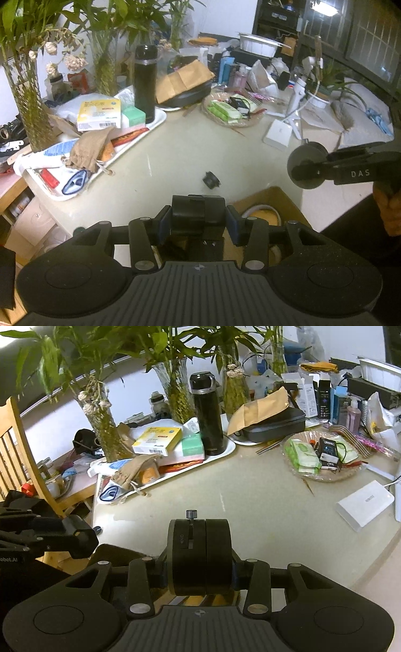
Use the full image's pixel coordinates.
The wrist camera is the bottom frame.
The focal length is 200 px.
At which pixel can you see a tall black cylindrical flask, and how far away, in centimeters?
[207, 414], 51.4 centimeters

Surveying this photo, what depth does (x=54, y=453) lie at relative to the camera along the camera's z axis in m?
0.985

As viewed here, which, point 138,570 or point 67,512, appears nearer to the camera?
point 138,570

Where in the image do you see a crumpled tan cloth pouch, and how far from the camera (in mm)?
(132, 473), 475 mm

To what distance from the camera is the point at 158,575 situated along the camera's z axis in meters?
0.091

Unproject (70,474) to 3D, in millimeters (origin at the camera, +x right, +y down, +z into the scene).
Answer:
(-688, -87, 902)

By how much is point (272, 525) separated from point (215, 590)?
28.9cm

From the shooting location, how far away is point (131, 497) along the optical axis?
1.711 feet

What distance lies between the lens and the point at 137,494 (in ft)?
1.715

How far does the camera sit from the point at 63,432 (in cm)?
95.0

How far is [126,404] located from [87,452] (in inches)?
15.38

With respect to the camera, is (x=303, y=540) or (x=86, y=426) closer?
(x=303, y=540)

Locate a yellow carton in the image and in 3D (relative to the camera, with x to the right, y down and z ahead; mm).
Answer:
(158, 441), at (-113, -130, 524)

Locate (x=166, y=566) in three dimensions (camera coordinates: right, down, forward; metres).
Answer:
(-0.018, 0.041, 0.100)

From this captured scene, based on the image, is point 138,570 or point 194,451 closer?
point 138,570

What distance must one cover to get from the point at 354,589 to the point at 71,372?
0.810m

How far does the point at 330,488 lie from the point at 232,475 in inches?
9.68

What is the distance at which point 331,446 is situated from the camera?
43.3 centimetres

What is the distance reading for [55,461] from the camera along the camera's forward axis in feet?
3.174

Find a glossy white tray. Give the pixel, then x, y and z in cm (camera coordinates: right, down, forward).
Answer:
[229, 448], at (8.5, -12.0, 59.1)

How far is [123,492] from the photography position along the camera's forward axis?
1.610ft

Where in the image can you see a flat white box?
(365,505)
